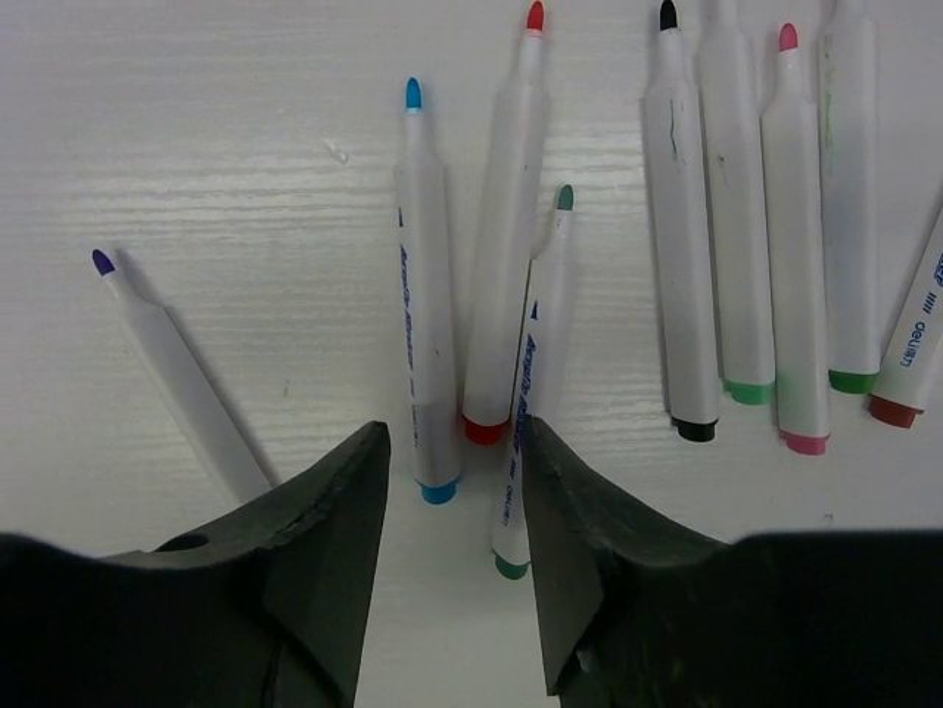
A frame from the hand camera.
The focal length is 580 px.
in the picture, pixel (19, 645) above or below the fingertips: below
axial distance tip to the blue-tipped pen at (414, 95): 6.0 centimeters
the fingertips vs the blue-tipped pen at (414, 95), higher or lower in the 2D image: lower
